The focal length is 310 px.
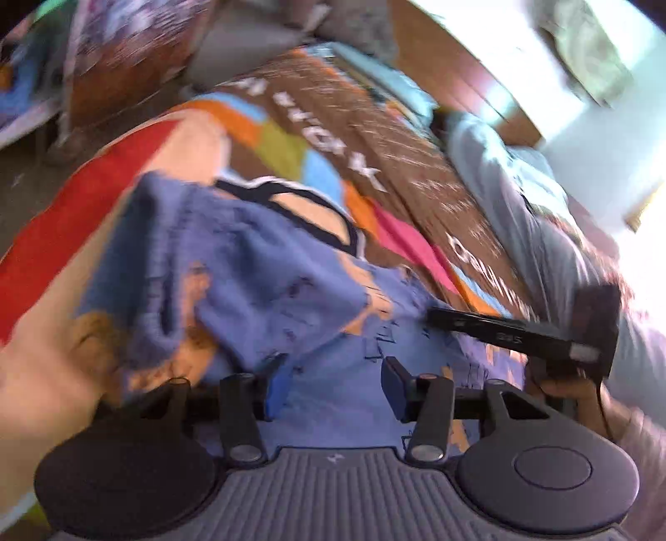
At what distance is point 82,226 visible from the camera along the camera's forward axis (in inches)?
4.27

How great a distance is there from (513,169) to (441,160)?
0.462 metres

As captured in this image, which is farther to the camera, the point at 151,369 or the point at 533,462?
the point at 151,369

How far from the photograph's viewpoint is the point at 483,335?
247mm

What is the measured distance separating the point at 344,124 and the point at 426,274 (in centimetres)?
34.1

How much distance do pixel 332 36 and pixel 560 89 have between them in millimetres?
1557

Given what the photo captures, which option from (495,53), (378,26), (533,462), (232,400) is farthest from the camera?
(495,53)

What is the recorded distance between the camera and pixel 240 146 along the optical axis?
0.813 feet

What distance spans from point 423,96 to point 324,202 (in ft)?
4.531

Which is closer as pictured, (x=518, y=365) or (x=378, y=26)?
(x=518, y=365)

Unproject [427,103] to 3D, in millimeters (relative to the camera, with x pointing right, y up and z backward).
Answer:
(459, 932, -1306)

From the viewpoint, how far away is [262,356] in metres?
0.133

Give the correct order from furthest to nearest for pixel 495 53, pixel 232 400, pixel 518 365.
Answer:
pixel 495 53, pixel 518 365, pixel 232 400

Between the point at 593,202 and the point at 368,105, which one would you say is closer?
the point at 368,105

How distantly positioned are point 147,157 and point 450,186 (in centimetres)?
84.6

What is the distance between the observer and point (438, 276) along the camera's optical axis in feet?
1.307

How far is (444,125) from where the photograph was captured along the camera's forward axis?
4.425 ft

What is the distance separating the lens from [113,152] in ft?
0.477

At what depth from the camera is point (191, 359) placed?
0.111 m

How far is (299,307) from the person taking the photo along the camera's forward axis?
0.490ft

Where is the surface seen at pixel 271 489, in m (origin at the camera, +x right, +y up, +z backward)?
(-0.012, -0.038, -0.049)

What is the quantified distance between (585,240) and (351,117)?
3.020ft

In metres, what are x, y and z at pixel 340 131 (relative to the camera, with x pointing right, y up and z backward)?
(0.007, 0.267, -0.476)
